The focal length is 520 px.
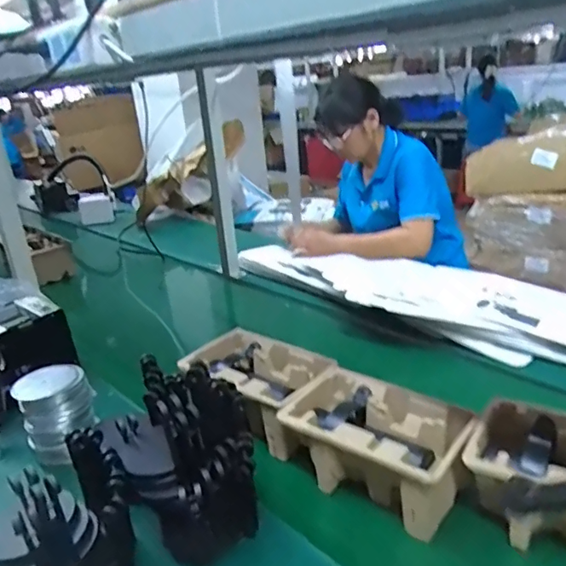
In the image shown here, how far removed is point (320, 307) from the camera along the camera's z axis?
1.24m

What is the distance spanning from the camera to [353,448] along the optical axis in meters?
0.62

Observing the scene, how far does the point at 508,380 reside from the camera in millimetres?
928

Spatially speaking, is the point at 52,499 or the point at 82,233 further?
the point at 82,233

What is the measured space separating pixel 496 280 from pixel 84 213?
2012 millimetres

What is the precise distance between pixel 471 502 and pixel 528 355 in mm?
403

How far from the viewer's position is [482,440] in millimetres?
620

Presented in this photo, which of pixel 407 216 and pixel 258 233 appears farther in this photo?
pixel 258 233

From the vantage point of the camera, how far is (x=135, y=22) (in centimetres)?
61.5

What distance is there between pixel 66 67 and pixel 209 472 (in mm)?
527

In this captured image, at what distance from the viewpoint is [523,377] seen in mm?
924

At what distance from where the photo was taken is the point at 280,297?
4.413 ft

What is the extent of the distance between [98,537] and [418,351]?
66.5 cm

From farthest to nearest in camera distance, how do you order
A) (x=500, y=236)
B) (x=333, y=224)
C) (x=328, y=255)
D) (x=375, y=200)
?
1. (x=500, y=236)
2. (x=333, y=224)
3. (x=375, y=200)
4. (x=328, y=255)

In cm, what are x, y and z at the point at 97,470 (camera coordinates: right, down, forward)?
(-21.3, 21.6, 59.9)

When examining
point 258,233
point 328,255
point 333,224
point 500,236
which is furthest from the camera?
point 258,233

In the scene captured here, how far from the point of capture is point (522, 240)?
2001mm

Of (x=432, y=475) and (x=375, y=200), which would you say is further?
(x=375, y=200)

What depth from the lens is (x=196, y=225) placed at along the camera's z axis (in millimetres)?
2411

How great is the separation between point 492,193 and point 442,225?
0.69m

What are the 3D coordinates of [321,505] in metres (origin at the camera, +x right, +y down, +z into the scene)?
(0.054, 0.307, 0.722)

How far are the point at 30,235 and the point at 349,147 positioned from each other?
114.1 centimetres

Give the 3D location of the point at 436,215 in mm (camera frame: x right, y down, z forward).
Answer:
(443, -196, 1510)
